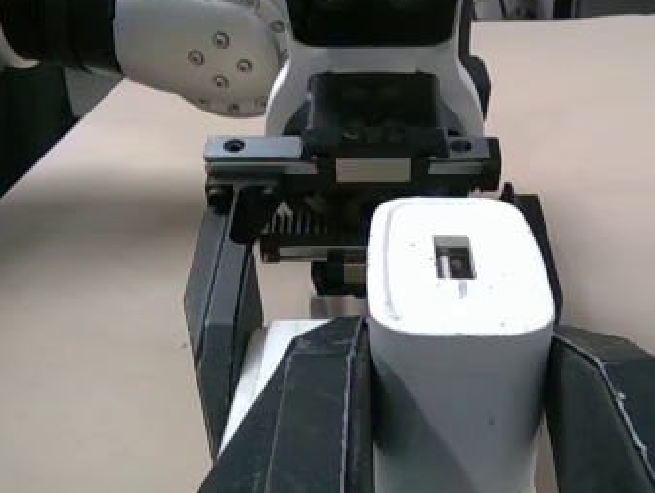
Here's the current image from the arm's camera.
which nearer point <262, 337> vs point <450, 349>: Point <450, 349>
the charger at <454, 386> camera distance: 0.088 m
point <304, 235> range from camera: 0.203 m
distance camera to point <313, 411>: 0.073 m
depth reading for point <648, 478>: 0.063 m
